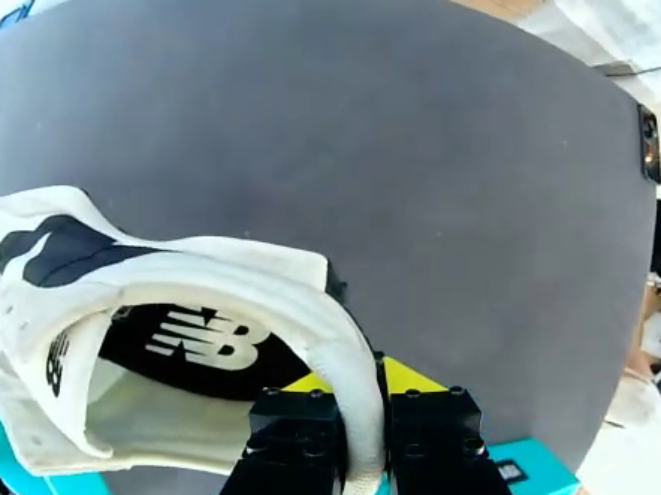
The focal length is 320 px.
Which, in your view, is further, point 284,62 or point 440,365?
point 440,365

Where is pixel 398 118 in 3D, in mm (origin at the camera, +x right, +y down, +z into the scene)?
(75, -146, 331)

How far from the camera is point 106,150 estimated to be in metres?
0.32

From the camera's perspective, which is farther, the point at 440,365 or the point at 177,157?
the point at 440,365

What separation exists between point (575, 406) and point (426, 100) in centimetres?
56.7

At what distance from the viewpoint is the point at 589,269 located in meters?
0.36

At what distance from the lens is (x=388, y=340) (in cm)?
35.4

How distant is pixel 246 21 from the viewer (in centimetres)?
31.0

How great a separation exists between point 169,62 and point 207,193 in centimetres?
18.5

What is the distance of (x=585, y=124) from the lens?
13.39 inches

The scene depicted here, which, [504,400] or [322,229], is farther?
[504,400]

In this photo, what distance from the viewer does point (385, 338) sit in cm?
35.4

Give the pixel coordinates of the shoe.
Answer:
(117, 305)

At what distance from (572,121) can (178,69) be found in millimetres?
547

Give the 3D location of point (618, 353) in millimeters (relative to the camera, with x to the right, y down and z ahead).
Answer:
(533, 211, 385)

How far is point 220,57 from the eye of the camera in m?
0.31

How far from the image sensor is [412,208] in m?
0.34

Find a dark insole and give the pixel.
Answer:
(205, 343)

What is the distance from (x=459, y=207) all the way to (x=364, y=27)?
251 millimetres
